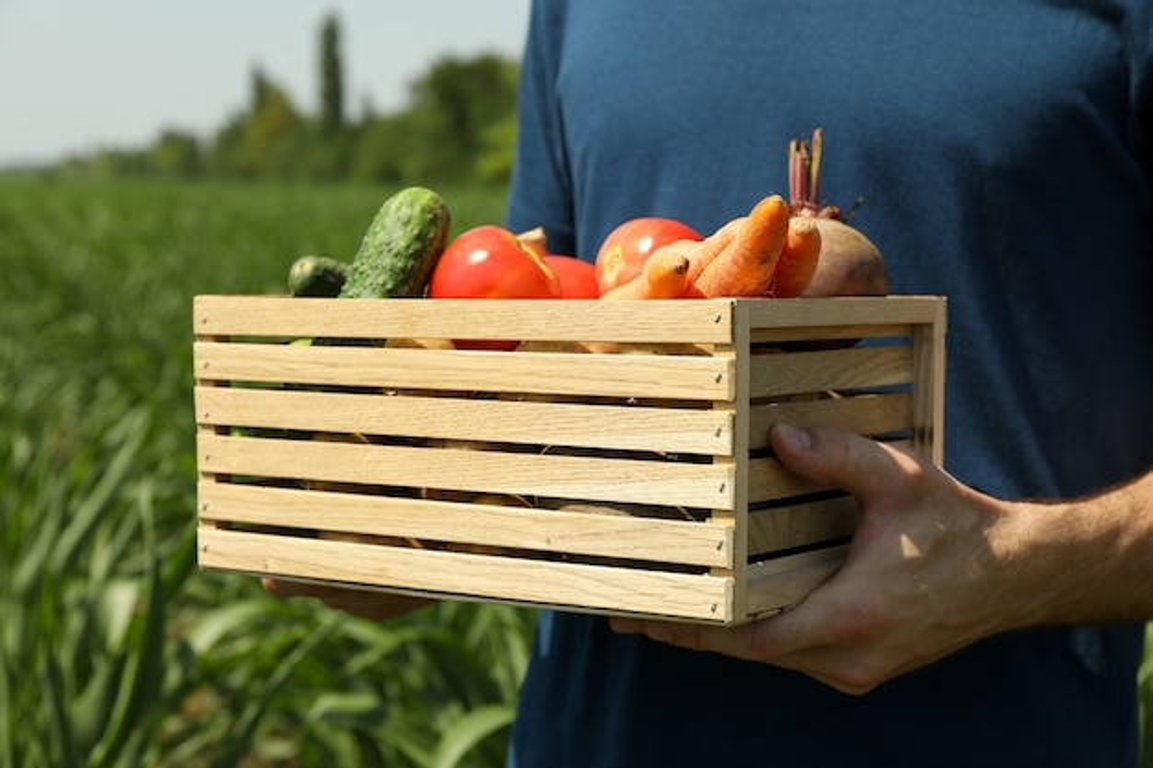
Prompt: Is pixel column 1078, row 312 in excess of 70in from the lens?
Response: no

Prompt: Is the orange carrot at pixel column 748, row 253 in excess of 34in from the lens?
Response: yes

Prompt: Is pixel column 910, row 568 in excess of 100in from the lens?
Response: no

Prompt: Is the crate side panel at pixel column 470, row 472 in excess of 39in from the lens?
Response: yes

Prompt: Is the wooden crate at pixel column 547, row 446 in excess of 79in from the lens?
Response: no

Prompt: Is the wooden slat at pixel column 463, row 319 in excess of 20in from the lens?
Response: yes

